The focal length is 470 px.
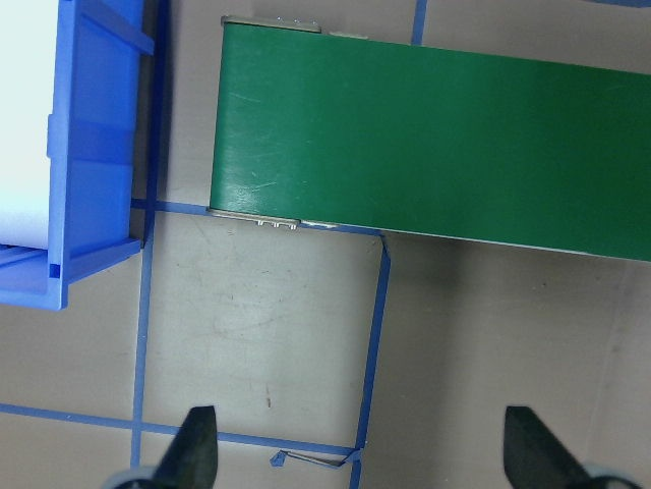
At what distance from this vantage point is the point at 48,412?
0.51 m

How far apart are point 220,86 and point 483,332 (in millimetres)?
345

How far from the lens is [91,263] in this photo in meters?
0.38

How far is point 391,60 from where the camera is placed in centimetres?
38.0

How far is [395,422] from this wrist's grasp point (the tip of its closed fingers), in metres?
0.37

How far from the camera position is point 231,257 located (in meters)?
0.48

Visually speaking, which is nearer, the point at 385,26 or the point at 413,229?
the point at 413,229

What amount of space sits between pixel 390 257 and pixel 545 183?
6.19 inches

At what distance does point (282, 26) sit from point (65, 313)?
35.9 centimetres

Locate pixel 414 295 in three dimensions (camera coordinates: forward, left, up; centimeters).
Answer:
(47.9, -8.8, -5.0)

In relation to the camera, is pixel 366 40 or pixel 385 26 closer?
pixel 366 40

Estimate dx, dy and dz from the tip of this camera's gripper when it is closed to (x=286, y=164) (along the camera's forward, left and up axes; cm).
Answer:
(23.3, 4.7, 12.6)

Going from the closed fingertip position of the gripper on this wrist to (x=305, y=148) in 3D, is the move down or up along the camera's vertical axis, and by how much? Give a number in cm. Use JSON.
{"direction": "up", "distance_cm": 13.9}

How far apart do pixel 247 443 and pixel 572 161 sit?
419 mm

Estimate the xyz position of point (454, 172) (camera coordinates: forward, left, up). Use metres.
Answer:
(0.391, -0.104, 0.061)

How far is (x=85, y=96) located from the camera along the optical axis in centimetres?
35.7

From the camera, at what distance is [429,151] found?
39.0 cm

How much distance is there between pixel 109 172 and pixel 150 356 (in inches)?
7.78

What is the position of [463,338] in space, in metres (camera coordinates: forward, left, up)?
(0.485, -0.139, -0.095)

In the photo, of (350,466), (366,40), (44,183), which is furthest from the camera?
(350,466)

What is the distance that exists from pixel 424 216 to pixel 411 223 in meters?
0.01

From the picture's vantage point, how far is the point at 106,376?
500 mm

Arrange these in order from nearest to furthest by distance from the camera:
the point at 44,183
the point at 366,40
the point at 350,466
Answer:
the point at 366,40
the point at 44,183
the point at 350,466

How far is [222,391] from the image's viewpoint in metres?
0.50

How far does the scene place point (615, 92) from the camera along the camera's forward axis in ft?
1.25

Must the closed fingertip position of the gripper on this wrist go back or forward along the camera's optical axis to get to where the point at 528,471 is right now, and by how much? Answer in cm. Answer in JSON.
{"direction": "back", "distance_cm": 3.2}

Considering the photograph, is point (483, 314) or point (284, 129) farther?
point (483, 314)
